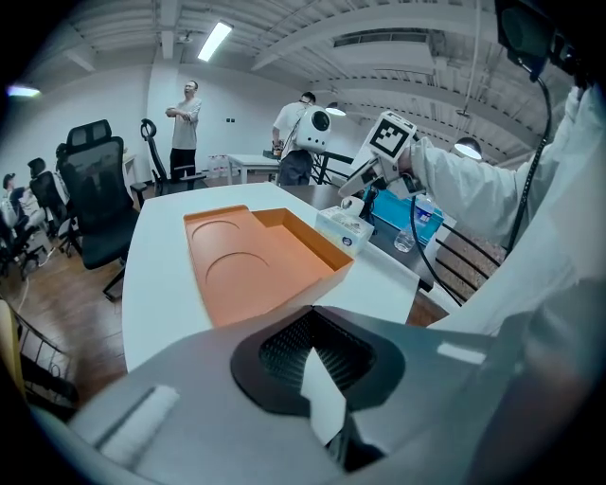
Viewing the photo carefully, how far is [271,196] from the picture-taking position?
0.581 m

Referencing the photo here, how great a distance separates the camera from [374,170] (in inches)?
9.77

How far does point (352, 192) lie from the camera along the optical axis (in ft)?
0.932

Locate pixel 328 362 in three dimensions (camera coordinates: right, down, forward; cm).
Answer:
(1.8, 9.1, 8.8)

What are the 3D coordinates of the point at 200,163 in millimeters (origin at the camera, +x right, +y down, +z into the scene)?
(-2421, -1817, 2640)

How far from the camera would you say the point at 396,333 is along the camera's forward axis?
6.0 centimetres

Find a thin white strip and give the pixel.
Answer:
[321, 402]

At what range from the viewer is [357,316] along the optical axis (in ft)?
0.278

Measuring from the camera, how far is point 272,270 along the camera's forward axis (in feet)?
0.632

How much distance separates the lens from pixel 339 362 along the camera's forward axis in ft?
0.252

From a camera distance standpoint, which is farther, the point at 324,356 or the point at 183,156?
the point at 183,156

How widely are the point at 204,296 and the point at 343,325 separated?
0.489 ft

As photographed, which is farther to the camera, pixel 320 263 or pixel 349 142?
pixel 349 142

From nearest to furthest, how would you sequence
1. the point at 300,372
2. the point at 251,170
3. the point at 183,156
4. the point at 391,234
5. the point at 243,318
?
1. the point at 300,372
2. the point at 243,318
3. the point at 391,234
4. the point at 251,170
5. the point at 183,156

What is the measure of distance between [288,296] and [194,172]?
2.554 m

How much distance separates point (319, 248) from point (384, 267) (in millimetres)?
187

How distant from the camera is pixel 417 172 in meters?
0.221

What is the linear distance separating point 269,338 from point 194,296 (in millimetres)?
217
